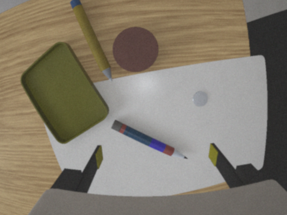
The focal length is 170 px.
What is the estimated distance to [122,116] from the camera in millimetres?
277

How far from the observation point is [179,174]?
305mm

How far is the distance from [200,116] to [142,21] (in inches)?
6.97

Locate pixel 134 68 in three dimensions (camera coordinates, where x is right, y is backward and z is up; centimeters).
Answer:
(-1.2, -22.5, 5.1)

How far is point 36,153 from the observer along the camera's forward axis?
0.297 metres

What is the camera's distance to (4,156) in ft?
0.995

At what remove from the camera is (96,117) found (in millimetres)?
274

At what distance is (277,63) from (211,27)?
48.5 cm

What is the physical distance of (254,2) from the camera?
0.985 metres

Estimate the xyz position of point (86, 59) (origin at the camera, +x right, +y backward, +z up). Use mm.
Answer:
(-90, -255, 74)

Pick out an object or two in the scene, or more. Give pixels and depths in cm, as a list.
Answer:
- coin (200, 98): 26.8 cm
- tray (63, 93): 26.5 cm
- cylinder (135, 49): 21.8 cm
- marker (145, 139): 27.0 cm

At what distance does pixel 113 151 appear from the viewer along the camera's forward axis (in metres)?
0.293

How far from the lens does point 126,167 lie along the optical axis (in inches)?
11.82
